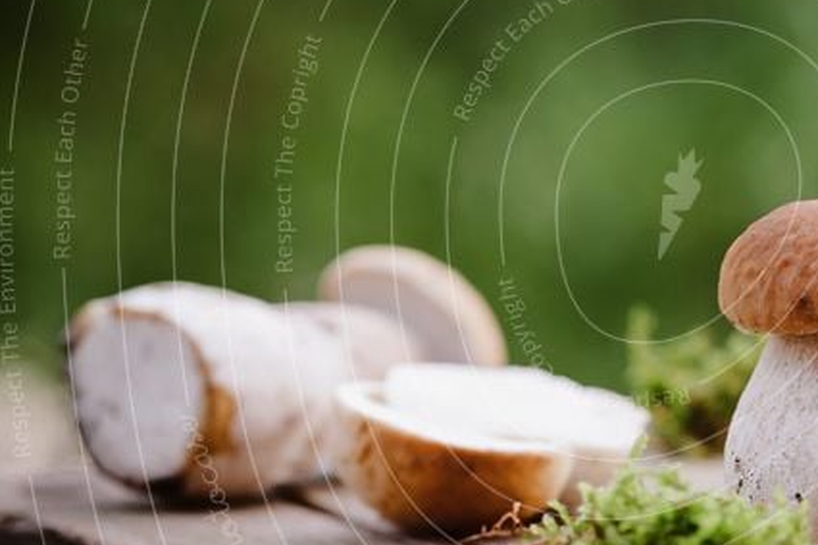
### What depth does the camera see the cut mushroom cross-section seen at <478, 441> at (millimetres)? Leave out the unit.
607

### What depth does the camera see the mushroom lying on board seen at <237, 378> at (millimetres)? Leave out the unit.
647

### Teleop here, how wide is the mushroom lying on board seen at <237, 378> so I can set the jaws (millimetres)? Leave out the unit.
65

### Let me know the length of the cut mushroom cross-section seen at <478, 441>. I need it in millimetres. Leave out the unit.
88

